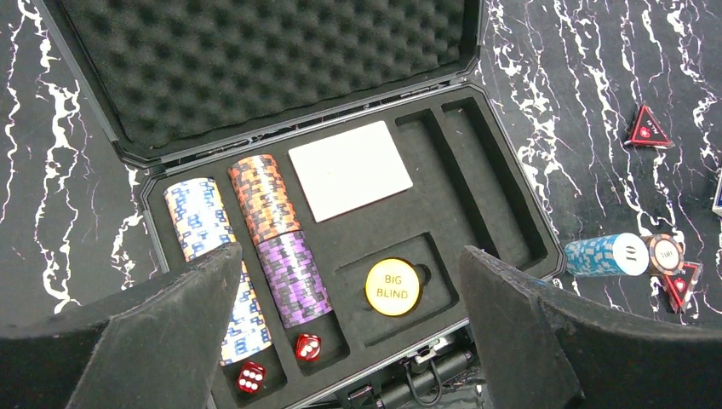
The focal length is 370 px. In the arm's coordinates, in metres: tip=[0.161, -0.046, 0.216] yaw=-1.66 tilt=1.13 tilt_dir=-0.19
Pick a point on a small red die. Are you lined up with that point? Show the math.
Small red die: pixel (309, 341)
Going straight down, the gripper lands at: (312, 273)
Gap right in the picture ≈ 0.002 m
Gap up in the picture ≈ -0.051 m
Picture right, in the arm's axes = (cos(yaw), sin(yaw)) = (cos(-1.66), sin(-1.66)) = (-0.089, -0.996)
Picture up, in the arm's axes = (-sin(yaw), cos(yaw)) = (0.996, -0.089)
Move = gap right * picture right + gap up * picture up = 0.002 * (-0.089, -0.996) + (-0.051) * (0.996, -0.089) = (-0.051, 0.003) m
New position = tip + move = (0.161, -0.046) + (-0.051, 0.003) = (0.110, -0.043) m
Length of the move = sqrt((-0.051)^2 + 0.003^2) = 0.051 m
Lined up (within 0.02 m)? 0.051 >= 0.02, so no
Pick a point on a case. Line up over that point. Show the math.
Case: pixel (224, 80)
Going straight down, the gripper lands at: (312, 273)
Gap right in the picture ≈ -0.076 m
Gap up in the picture ≈ 0.151 m
Picture right, in the arm's axes = (cos(yaw), sin(yaw)) = (cos(-1.66), sin(-1.66)) = (-0.089, -0.996)
Picture up, in the arm's axes = (-sin(yaw), cos(yaw)) = (0.996, -0.089)
Move = gap right * picture right + gap up * picture up = -0.076 * (-0.089, -0.996) + 0.151 * (0.996, -0.089) = (0.157, 0.062) m
New position = tip + move = (0.161, -0.046) + (0.157, 0.062) = (0.318, 0.016) m
Length of the move = sqrt(0.157^2 + 0.062^2) = 0.169 m
Lined up to begin with (within 0.02 m)? 0.169 >= 0.02, so no
